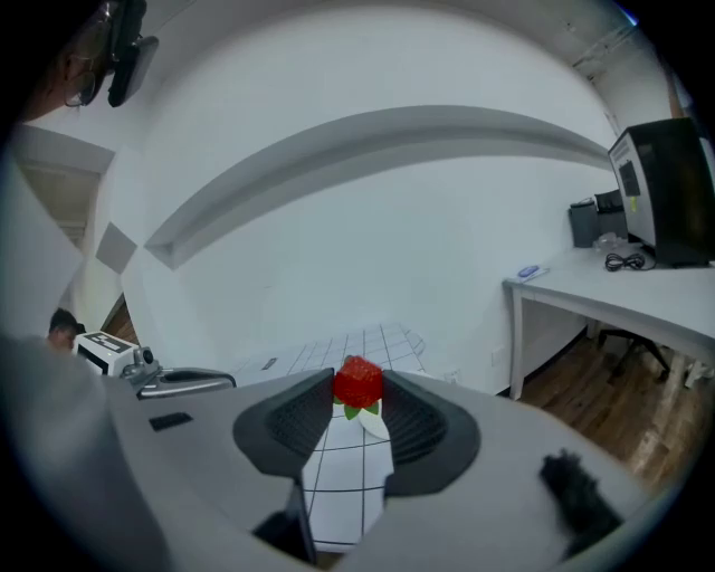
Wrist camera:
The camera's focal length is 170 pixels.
<question>Give me the depth of the plate located at (x=373, y=419).</question>
<answer>The plate located at (x=373, y=419) sits about 236 millimetres away.</answer>
<question>Compare the depth of pixel (x=350, y=291) and the red strawberry located at (x=359, y=381). Which is farther?</question>
<answer>Pixel (x=350, y=291), I'd say.</answer>
<question>Would you say pixel (x=454, y=225) lies more than 900 millimetres from where the camera is? (Y/N)</question>
<answer>N</answer>
<question>Check whether the distance from the camera to pixel (x=483, y=353) is below 510 millimetres. (Y/N)</question>
<answer>N</answer>
<question>Which of pixel (x=495, y=361) and pixel (x=444, y=139) is at the front, depth-wise?</question>
<answer>Pixel (x=444, y=139), by the look of it.</answer>
<question>Say which is more distant from the camera: pixel (x=473, y=340) or pixel (x=372, y=180).</question>
<answer>I think pixel (x=473, y=340).</answer>
<question>Tell me the distance between pixel (x=483, y=353) and the plate located at (x=373, y=419).</question>
<answer>Roughly 730 millimetres.</answer>
